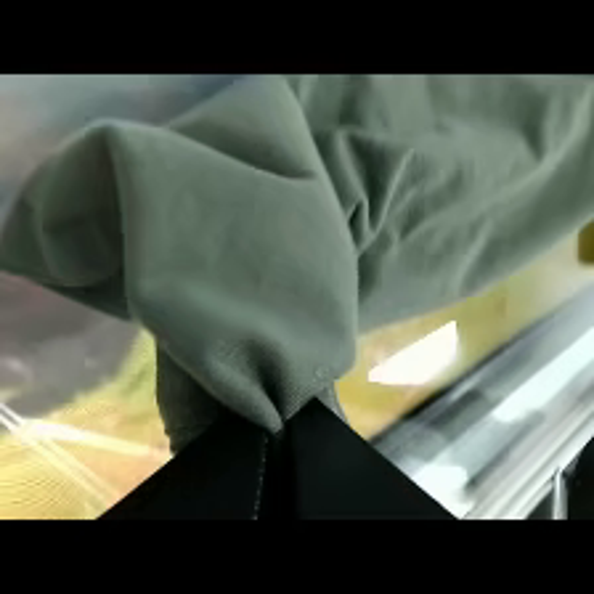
Give me the range from the camera to the point at (428, 475).
1) 43.9 cm
2) 17.9 cm
3) 68.7 cm
4) 28.0 cm
Answer: 1
Give the 3D distance separating the point at (428, 475) and the point at (377, 343).
1) 11.4 cm
2) 2.6 cm
3) 5.5 cm
Answer: 1
What's the camera depth reading for the point at (574, 428)?
1) 60.8 cm
2) 98.0 cm
Answer: 1
